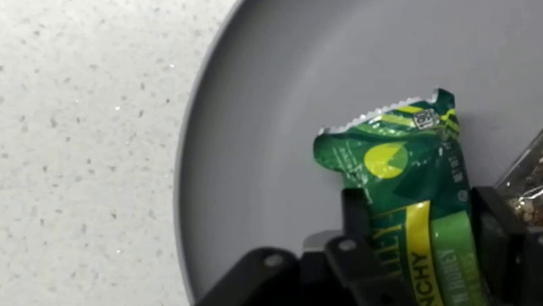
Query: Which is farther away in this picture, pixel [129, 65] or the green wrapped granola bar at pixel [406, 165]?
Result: pixel [129, 65]
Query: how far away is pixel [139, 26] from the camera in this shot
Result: approximately 8.5 in
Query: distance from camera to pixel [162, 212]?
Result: approximately 8.6 in
